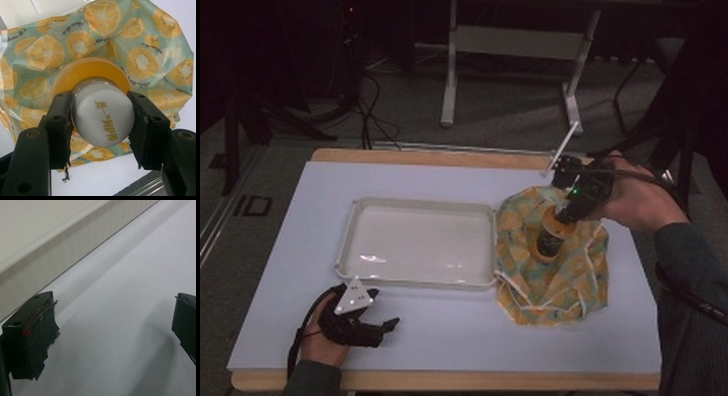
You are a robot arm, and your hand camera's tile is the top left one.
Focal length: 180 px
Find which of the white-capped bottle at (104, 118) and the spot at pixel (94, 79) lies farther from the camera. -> The spot at pixel (94, 79)
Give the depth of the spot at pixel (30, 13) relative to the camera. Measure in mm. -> 266mm
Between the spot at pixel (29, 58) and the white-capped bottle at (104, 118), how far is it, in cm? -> 14.6cm
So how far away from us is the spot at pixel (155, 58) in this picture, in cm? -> 25.3cm
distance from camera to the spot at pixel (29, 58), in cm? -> 19.8cm
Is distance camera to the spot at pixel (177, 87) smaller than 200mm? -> No
